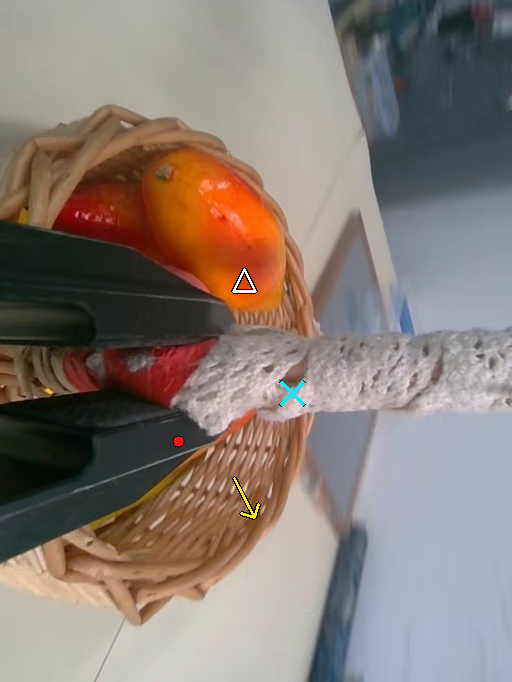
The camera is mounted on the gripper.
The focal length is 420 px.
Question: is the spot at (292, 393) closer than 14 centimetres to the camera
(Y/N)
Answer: Y

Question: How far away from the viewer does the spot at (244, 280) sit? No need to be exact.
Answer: 19 centimetres

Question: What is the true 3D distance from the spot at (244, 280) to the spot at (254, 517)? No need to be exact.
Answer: 12 centimetres

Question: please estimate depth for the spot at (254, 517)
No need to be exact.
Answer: 21 centimetres

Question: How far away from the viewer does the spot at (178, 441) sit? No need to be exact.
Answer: 7 centimetres

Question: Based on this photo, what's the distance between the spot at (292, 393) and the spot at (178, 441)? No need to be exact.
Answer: 2 centimetres

